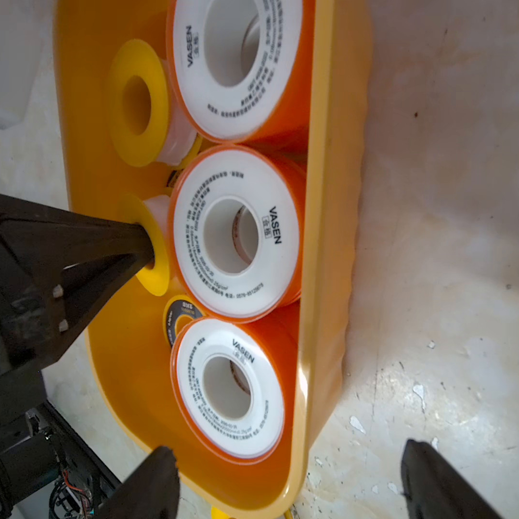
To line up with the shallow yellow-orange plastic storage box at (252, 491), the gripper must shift left.
